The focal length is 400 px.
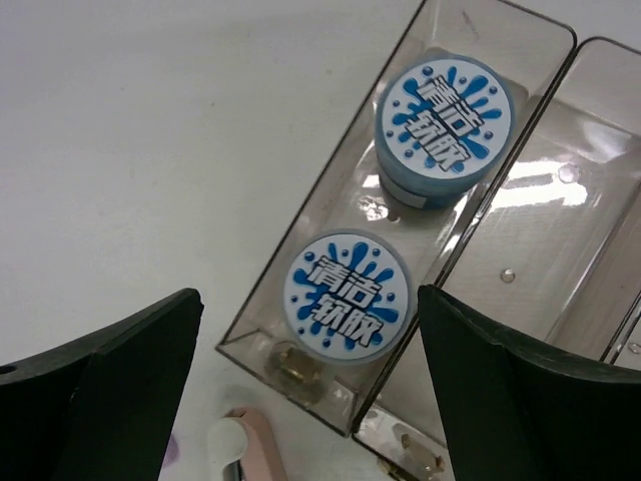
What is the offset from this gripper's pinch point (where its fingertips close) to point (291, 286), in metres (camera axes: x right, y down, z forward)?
(-0.009, 0.001, 0.041)

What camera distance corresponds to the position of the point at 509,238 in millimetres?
243

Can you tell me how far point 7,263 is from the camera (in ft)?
0.991

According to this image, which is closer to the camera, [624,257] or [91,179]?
[624,257]

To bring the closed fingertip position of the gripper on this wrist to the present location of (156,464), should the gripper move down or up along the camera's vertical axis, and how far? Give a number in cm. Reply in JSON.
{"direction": "down", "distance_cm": 4.2}

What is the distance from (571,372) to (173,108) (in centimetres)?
29.9

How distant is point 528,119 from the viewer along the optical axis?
245 mm

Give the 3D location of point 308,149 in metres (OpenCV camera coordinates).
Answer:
(-0.009, -0.064, 0.273)

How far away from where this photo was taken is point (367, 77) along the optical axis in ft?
0.890

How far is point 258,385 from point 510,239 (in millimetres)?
186

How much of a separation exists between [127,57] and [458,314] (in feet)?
1.037

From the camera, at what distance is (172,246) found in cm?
28.2

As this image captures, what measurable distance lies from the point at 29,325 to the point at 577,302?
37.8 centimetres

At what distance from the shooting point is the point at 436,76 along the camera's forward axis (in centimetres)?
18.7

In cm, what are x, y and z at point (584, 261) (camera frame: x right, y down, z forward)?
(15.8, 1.1, 23.6)

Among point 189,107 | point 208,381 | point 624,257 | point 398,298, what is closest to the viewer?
point 398,298

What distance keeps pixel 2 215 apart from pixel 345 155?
0.272m

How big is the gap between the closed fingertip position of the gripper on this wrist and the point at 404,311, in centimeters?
5.4

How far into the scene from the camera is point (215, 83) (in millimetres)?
289

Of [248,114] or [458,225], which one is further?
[248,114]

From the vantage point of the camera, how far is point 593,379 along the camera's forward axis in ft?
0.193

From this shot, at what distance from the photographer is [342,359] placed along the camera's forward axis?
0.605ft

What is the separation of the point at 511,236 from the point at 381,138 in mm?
113

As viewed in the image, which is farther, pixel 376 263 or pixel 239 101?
pixel 239 101

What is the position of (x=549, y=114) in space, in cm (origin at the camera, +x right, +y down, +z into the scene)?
(14.2, -8.1, 24.5)

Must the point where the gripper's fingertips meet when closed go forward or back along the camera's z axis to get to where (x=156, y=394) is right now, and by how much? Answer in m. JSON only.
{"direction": "back", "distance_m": 0.040}

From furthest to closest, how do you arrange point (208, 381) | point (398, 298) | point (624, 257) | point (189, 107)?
point (189, 107)
point (208, 381)
point (624, 257)
point (398, 298)
